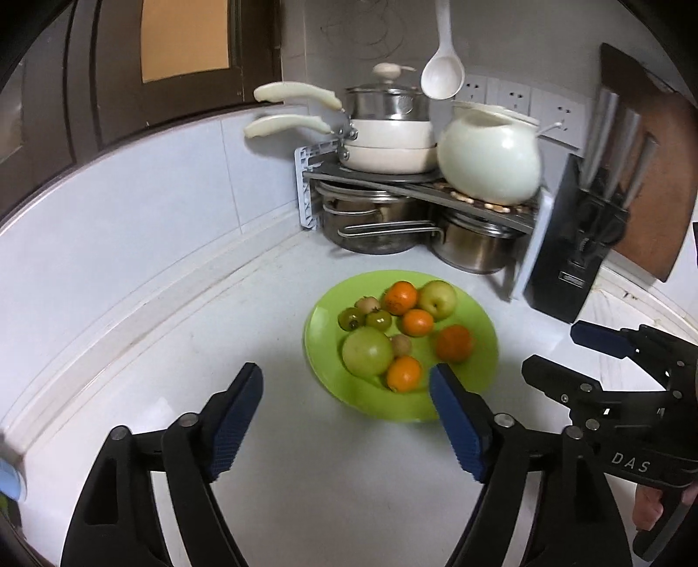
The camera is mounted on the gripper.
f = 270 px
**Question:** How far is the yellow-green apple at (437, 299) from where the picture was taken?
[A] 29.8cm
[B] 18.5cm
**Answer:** A

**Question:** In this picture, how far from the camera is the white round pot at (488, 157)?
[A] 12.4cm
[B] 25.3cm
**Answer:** B

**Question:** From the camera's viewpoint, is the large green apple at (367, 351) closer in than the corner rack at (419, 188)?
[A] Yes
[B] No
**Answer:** A

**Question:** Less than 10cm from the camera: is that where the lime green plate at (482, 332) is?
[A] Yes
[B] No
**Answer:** B

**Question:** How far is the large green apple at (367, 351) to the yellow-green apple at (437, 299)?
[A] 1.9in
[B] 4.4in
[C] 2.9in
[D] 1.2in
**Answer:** B

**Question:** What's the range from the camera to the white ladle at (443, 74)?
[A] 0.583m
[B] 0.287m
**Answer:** B

